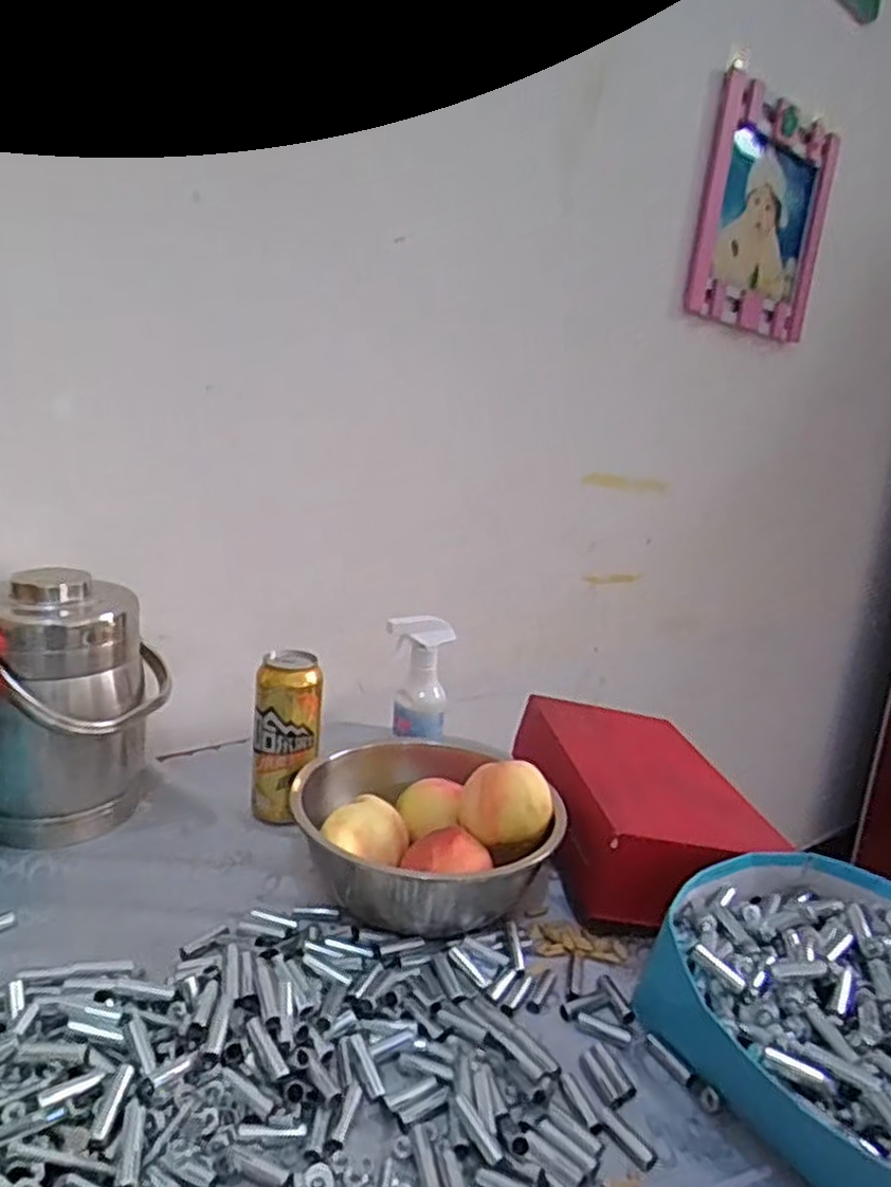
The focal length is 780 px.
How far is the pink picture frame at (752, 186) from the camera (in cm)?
133.4
